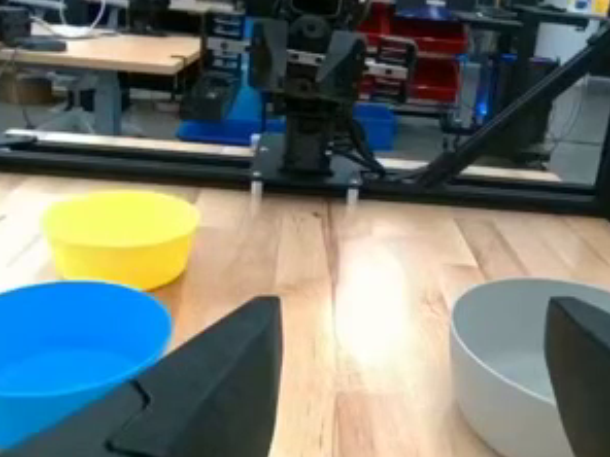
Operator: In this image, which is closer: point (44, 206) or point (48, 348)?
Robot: Point (48, 348).
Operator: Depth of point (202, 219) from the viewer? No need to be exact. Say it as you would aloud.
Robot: Sixty-eight centimetres.
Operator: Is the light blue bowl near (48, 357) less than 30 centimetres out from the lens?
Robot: Nope.
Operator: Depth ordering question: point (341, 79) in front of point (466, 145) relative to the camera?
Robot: Yep.
